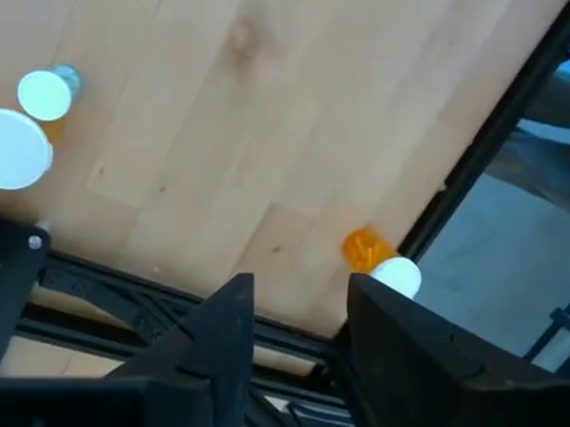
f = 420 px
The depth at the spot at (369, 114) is 35.1 centimeters.
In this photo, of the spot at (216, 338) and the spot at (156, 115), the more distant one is the spot at (156, 115).
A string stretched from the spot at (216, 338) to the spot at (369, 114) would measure 31.1 centimeters.
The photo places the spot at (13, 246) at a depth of 28.8 centimeters.
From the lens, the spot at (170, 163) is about 32.1 centimeters away.
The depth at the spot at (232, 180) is 34.2 centimeters.
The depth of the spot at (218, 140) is 32.3 centimeters.
